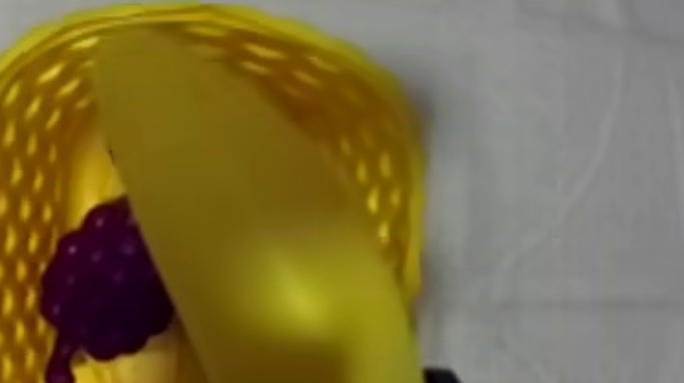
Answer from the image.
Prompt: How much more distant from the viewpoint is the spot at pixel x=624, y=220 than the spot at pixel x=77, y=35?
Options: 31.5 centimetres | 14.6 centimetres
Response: 14.6 centimetres

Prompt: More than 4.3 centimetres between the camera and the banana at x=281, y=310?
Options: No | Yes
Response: Yes

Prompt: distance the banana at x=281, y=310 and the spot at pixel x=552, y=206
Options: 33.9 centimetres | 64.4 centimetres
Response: 33.9 centimetres

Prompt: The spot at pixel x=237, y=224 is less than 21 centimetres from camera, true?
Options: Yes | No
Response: Yes

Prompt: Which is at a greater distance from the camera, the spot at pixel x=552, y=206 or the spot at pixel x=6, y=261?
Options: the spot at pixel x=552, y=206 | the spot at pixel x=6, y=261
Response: the spot at pixel x=552, y=206

